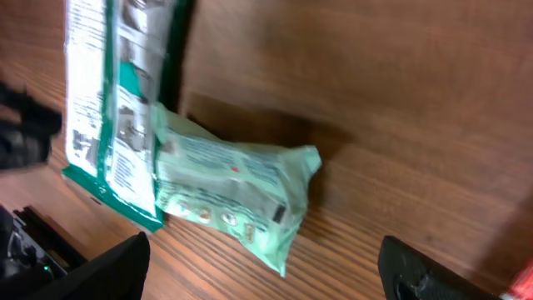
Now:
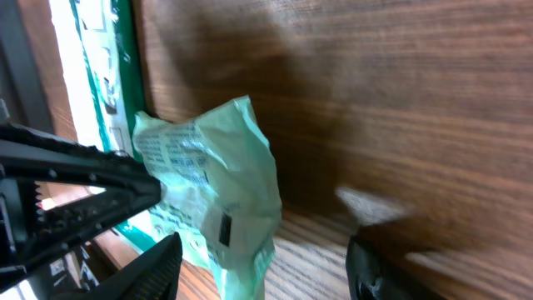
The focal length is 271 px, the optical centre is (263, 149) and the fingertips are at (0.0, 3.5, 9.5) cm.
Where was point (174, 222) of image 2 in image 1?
[206, 200]
